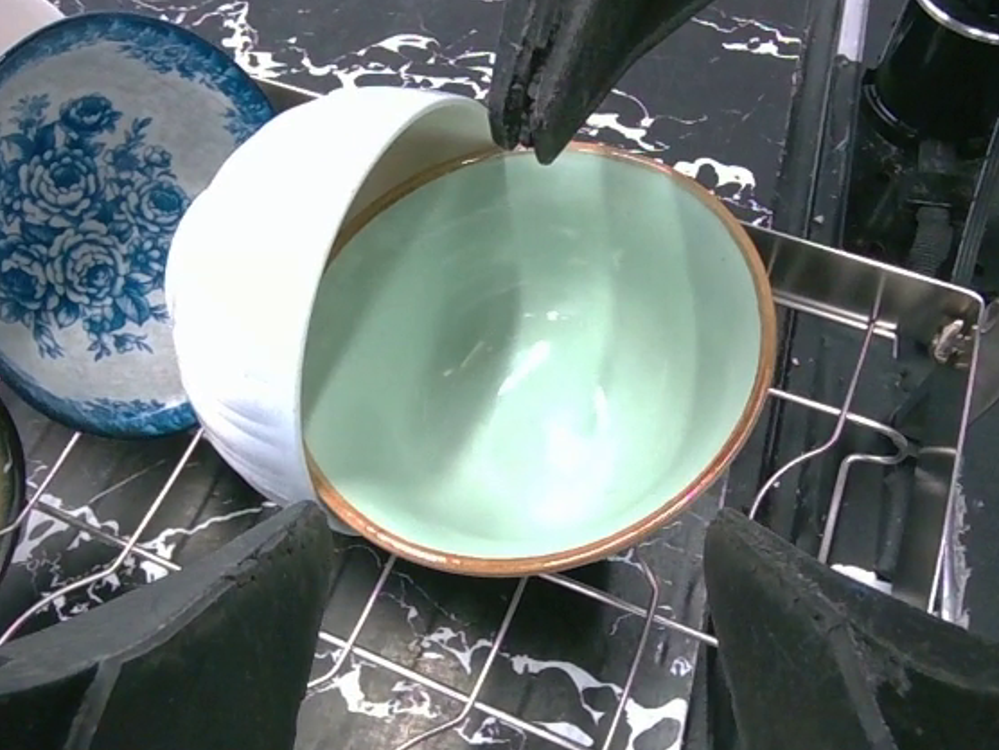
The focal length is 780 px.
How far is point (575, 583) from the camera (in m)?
0.270
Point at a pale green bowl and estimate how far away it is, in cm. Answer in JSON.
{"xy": [539, 355], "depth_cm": 21.4}
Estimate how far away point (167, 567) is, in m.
0.277
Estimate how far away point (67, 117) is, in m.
0.233
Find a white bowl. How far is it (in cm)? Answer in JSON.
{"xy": [365, 137], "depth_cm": 16.2}
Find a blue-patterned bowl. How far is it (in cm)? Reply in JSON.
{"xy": [106, 116], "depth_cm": 24.1}
